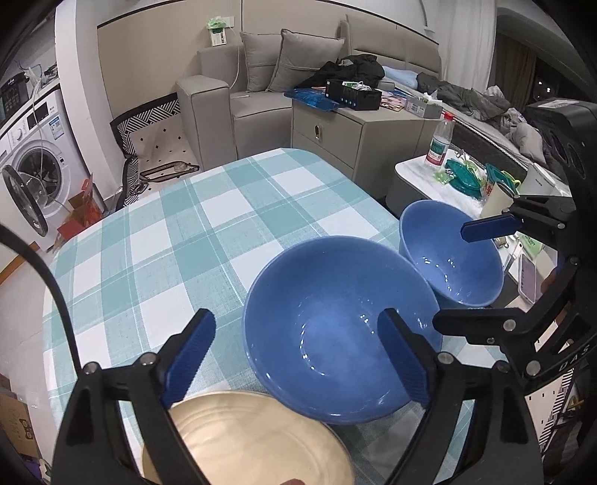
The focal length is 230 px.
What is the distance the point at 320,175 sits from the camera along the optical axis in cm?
45.2

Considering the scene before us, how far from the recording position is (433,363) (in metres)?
0.065

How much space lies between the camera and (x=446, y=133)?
0.559 metres

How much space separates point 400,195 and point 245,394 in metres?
0.699

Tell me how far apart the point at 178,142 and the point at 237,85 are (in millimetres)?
627

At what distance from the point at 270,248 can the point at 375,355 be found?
0.204 meters

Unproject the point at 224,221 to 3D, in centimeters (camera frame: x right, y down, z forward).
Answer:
(-12.0, -4.5, 36.2)

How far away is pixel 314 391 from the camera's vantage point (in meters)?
0.170

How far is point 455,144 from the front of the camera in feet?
3.857

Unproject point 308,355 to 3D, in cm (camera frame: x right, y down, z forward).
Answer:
(1.2, 10.7, 21.1)

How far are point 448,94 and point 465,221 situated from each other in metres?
1.865

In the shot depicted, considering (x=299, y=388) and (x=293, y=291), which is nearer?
(x=299, y=388)

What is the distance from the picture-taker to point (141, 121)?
1.174 meters

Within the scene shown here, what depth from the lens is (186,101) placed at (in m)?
0.875

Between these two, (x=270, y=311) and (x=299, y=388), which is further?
(x=270, y=311)

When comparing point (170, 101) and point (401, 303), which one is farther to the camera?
point (170, 101)

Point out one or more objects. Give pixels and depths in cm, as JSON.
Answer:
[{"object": "white side table", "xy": [421, 181], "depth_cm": 62.9}, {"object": "smaller blue bowl", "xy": [452, 254], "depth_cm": 29.1}, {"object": "tan plate", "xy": [254, 440], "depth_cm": 16.4}, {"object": "large blue bowl", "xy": [336, 325], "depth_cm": 23.5}, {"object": "checked table", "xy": [194, 239], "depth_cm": 33.7}, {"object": "sofa", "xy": [239, 97], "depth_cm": 114.7}]

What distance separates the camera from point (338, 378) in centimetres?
19.3
